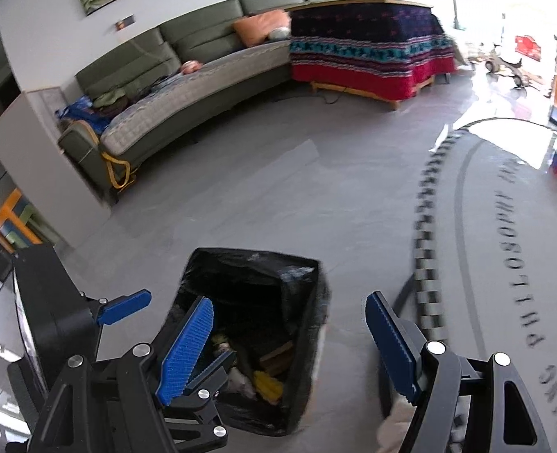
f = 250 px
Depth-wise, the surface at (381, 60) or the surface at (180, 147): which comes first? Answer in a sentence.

Of the surface at (381, 60) and the surface at (180, 147), the lower depth value goes to the surface at (381, 60).

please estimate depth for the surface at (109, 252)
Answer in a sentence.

The distance from the camera to the surface at (109, 252) comes out to 1.09 meters.

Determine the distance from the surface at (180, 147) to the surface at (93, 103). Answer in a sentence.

Going straight from the surface at (180, 147) to the surface at (93, 103) covers 0.76 meters.

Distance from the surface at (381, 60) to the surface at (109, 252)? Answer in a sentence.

The Euclidean distance from the surface at (109, 252) to the surface at (381, 60) measures 1.74 meters.

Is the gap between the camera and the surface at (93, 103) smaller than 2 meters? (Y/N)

Y

